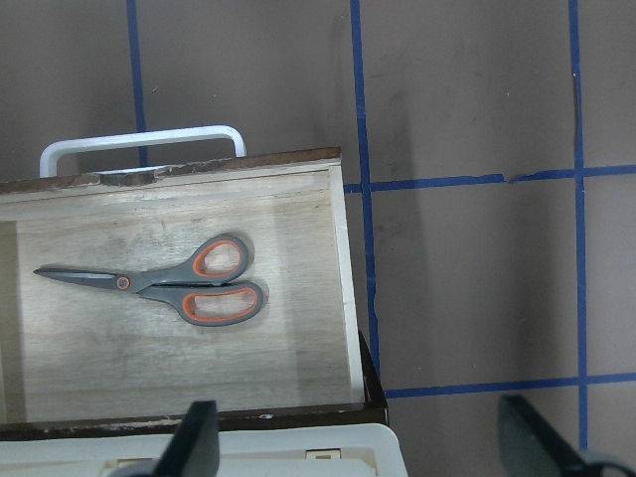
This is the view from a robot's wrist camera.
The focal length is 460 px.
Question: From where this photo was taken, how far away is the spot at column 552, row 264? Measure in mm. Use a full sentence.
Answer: The spot at column 552, row 264 has a depth from the camera of 527mm.

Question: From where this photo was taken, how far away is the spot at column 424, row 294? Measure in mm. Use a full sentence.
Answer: The spot at column 424, row 294 has a depth from the camera of 528mm.

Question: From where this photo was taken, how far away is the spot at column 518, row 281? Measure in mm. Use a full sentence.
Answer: The spot at column 518, row 281 has a depth from the camera of 528mm.

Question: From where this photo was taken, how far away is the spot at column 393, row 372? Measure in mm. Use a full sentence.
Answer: The spot at column 393, row 372 has a depth from the camera of 535mm.

